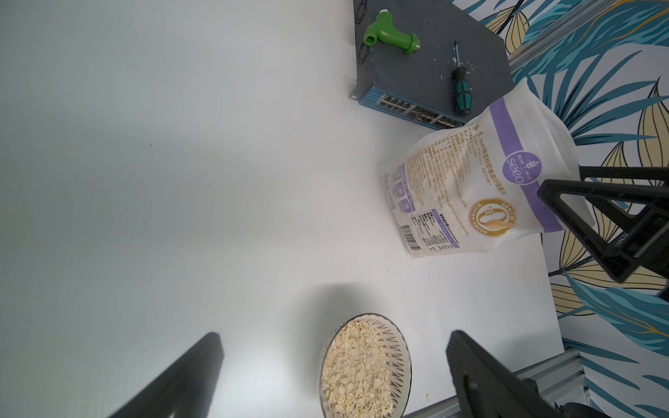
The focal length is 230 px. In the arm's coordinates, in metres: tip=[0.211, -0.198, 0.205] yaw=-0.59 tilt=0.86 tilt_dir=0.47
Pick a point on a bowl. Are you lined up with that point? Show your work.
Bowl: pixel (389, 335)
Where the gripper would land if lowered straight down: (248, 298)
Error right in the image ~ 0.152 m
Error up in the image ~ -0.042 m
Image right, in the arm's axes = (cos(yaw), sin(yaw)) = (cos(-0.59), sin(-0.59)) = (0.831, -0.556)
Image up, in the arm's axes = (-sin(yaw), cos(yaw)) = (0.556, 0.831)
Move = error right * image right + error up * image up = 0.152 * (0.831, -0.556) + (-0.042) * (0.556, 0.831) = (0.103, -0.119) m
Goal = tip + move = (0.211, -0.198) + (0.103, -0.119) = (0.314, -0.317) m
Length of the move = sqrt(0.103**2 + (-0.119)**2) = 0.157 m
Lined up (within 0.02 m)? 0.157 >= 0.02, so no
